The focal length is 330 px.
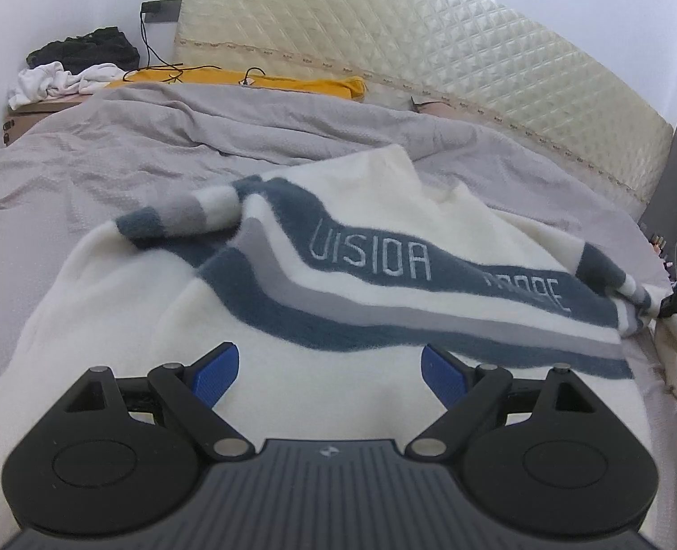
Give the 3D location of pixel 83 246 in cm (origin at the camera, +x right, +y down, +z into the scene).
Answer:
(-20.1, -2.1, 21.1)

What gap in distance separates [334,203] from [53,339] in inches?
12.51

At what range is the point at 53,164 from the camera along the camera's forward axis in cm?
35.2

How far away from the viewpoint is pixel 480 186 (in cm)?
62.3

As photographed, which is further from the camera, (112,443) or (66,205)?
(66,205)

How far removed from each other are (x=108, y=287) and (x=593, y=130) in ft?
4.32

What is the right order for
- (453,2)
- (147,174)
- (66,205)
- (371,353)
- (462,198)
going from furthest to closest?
(453,2)
(462,198)
(147,174)
(66,205)
(371,353)

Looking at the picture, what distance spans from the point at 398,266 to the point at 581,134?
103.0 centimetres

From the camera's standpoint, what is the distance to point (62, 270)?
0.659ft

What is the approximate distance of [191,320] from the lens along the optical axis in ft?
0.65

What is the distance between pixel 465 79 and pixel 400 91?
8.01 inches

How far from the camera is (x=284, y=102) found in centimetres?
57.3

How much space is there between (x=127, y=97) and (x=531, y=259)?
2.441 ft

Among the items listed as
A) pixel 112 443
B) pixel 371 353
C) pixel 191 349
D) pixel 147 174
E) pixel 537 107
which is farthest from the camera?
pixel 537 107

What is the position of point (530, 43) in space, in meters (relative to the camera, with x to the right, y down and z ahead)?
(0.585, -0.695, 0.713)

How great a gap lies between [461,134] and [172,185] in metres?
0.55

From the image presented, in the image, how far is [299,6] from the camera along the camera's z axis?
70.6 cm

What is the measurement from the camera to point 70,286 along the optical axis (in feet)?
0.66

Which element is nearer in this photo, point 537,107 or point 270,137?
point 270,137

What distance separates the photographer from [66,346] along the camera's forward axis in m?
0.18

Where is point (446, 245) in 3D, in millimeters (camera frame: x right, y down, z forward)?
(133, -35, 402)

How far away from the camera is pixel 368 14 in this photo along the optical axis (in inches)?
28.30

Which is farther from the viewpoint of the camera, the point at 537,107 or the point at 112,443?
the point at 537,107
